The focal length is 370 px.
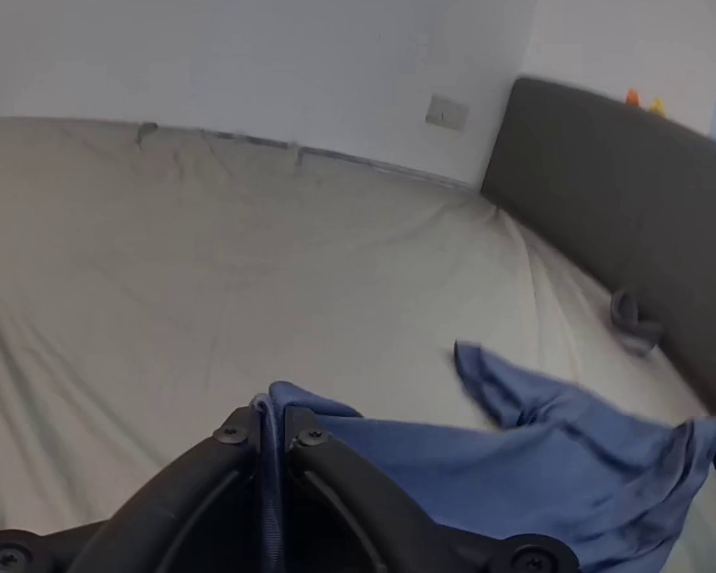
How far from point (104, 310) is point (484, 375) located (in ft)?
1.616

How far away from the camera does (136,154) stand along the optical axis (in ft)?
2.555

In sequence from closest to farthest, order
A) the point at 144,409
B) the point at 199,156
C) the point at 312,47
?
the point at 144,409, the point at 199,156, the point at 312,47

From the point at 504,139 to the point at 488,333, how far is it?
40.58 inches

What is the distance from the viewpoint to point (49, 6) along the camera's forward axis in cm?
63.9

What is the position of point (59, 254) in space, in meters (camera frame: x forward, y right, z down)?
(0.403, -0.423, -0.038)

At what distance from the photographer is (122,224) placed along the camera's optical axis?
20.43 inches

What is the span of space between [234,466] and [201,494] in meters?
0.013

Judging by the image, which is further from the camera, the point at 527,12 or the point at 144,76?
the point at 527,12

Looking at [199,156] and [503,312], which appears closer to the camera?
[503,312]

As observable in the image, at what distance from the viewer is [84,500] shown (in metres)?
0.203

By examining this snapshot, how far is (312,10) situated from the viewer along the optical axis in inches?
37.41

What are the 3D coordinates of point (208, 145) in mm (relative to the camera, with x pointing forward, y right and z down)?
(975, -434, -424)

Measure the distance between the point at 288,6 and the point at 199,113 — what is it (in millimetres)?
466

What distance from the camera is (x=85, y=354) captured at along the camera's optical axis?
1.013ft

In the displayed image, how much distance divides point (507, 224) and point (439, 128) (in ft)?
1.488

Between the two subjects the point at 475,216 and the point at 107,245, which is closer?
the point at 107,245

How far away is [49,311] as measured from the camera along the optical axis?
326 mm

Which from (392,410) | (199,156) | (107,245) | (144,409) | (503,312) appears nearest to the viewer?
(144,409)

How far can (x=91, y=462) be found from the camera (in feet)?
0.754

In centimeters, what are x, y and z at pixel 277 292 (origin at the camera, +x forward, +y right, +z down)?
(51.2, -11.3, 1.0)

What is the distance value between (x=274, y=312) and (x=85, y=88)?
1096 mm

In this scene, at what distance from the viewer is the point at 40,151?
0.645 metres
